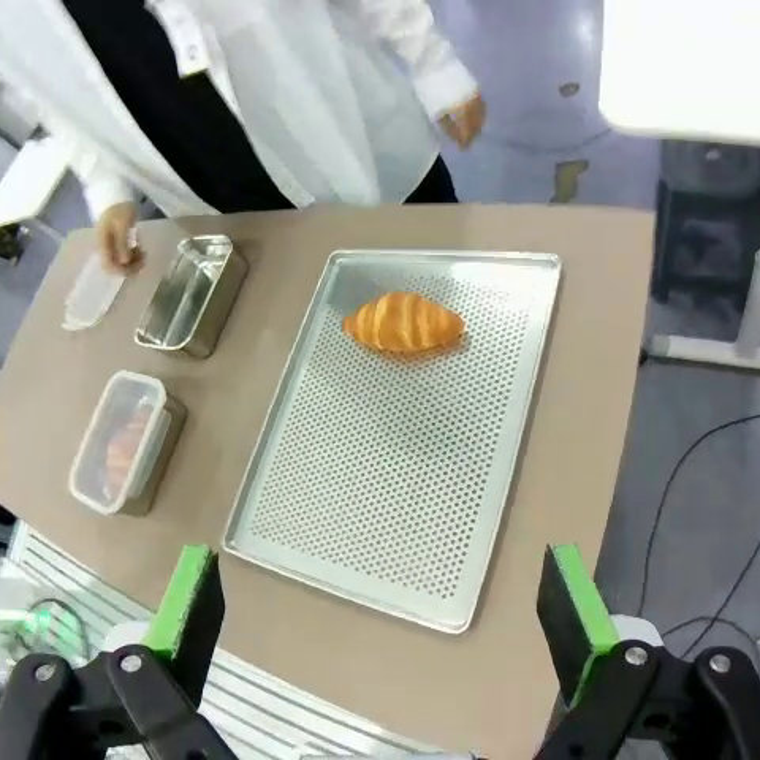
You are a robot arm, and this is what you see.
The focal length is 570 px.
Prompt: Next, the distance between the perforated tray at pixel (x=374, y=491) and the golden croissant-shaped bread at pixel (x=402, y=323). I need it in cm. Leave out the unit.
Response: 18.1

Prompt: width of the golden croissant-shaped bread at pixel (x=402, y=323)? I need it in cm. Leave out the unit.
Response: 6.4

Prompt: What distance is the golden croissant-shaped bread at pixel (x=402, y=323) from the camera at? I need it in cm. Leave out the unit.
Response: 61.4

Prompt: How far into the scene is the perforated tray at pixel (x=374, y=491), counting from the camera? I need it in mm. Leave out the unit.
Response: 597

